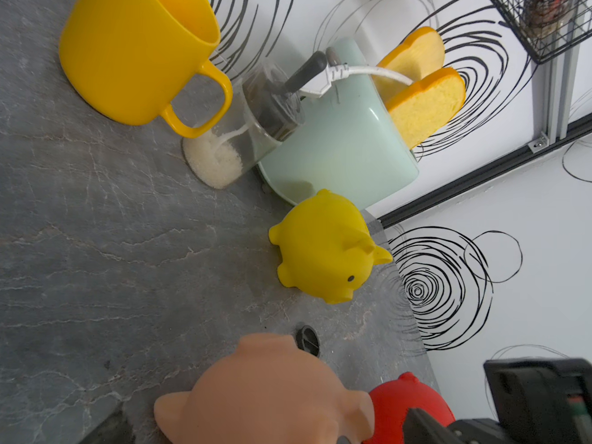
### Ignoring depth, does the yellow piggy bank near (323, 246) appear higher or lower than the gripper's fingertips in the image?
higher

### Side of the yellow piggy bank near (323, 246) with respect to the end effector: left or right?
right

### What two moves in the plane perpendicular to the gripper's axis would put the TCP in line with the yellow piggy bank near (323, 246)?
right 59 millimetres, then down 52 millimetres

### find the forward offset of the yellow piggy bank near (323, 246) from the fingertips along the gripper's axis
217 millimetres

